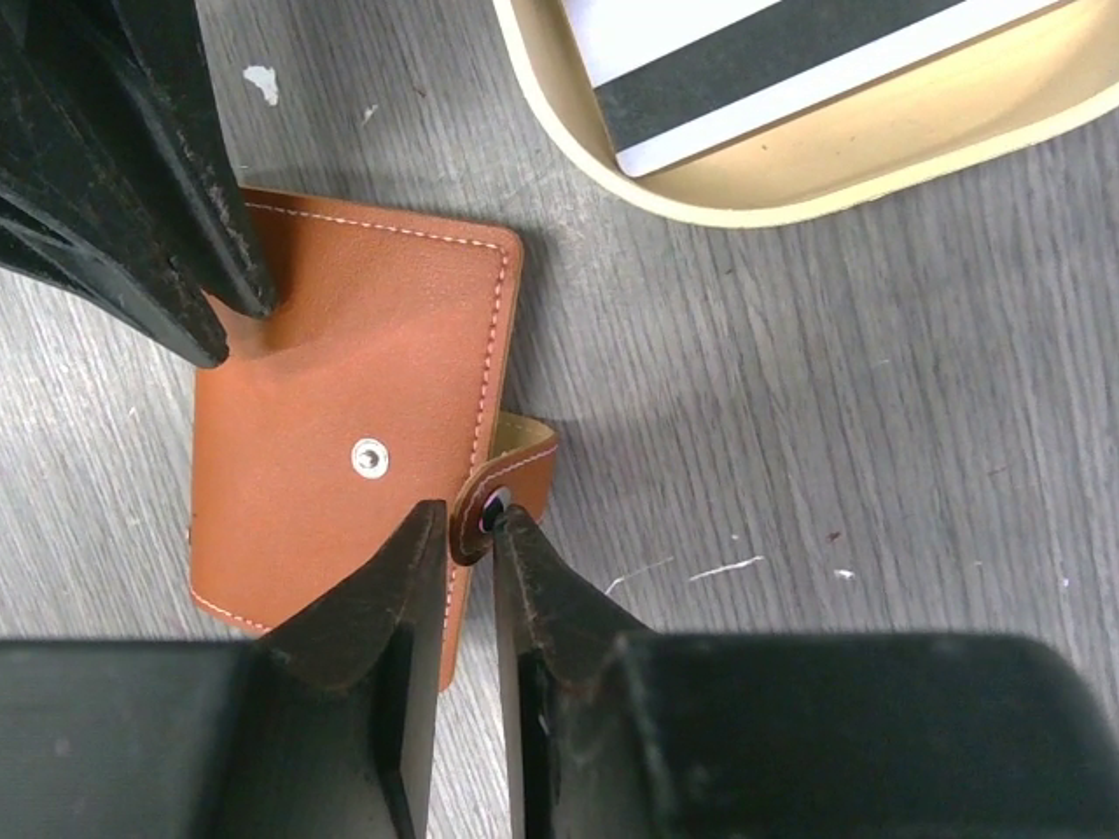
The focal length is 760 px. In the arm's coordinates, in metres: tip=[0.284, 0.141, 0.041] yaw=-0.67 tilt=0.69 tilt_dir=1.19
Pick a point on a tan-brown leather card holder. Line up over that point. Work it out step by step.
Tan-brown leather card holder: at (352, 427)
Where the gripper would land: (465, 520)
Gap right in the picture ≈ -0.029 m
Gap up in the picture ≈ 0.014 m
Picture right, in the arm's axes = (cos(yaw), sin(yaw)) = (cos(-0.67), sin(-0.67)) = (0.784, -0.621)
Picture up, in the arm's axes = (-sin(yaw), cos(yaw)) = (0.621, 0.784)
Move = gap right × picture right + gap up × picture up = -0.029 × (0.784, -0.621) + 0.014 × (0.621, 0.784) = (-0.014, 0.029) m
Target = tip + move = (0.284, 0.141) + (-0.014, 0.029) = (0.270, 0.170) m
Distance to move = √((-0.014)² + 0.029²) = 0.032 m
Lined up already (within 0.02 m)? 0.032 ≥ 0.02, so no
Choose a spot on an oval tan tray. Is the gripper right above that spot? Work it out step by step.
Oval tan tray: at (1021, 77)
Where the gripper would land: (465, 520)
Gap right in the picture ≈ 0.095 m
Gap up in the picture ≈ 0.081 m
Picture right, in the arm's axes = (cos(yaw), sin(yaw)) = (cos(-0.67), sin(-0.67)) = (0.784, -0.621)
Picture up, in the arm's axes = (-sin(yaw), cos(yaw)) = (0.621, 0.784)
Move = gap right × picture right + gap up × picture up = 0.095 × (0.784, -0.621) + 0.081 × (0.621, 0.784) = (0.125, 0.005) m
Target = tip + move = (0.284, 0.141) + (0.125, 0.005) = (0.409, 0.146) m
Distance to move = √(0.125² + 0.005²) = 0.125 m
Lined up (within 0.02 m)? 0.125 ≥ 0.02, so no
